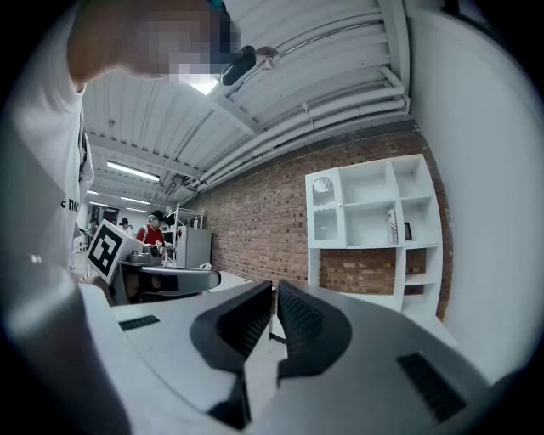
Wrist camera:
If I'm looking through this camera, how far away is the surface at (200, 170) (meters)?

around 2.827 m

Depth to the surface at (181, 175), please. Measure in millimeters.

around 2937 mm

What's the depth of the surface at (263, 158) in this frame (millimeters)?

around 1930 mm

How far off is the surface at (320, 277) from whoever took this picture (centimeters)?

around 119.9 cm

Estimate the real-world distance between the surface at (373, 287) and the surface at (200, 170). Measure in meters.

around 3.790 m

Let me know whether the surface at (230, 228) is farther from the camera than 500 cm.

no

